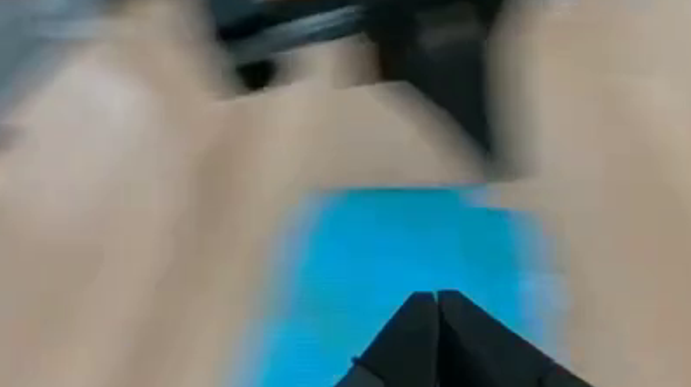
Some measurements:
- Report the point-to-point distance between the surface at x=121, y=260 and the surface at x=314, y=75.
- 7.4 inches
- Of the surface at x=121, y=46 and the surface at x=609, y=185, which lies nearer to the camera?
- The surface at x=609, y=185
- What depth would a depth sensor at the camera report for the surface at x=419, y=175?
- 11.7 inches
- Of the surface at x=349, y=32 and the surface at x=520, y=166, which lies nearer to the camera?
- The surface at x=349, y=32
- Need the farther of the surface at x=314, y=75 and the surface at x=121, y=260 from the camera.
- The surface at x=314, y=75
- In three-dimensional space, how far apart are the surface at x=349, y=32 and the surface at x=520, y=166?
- 5.1 inches
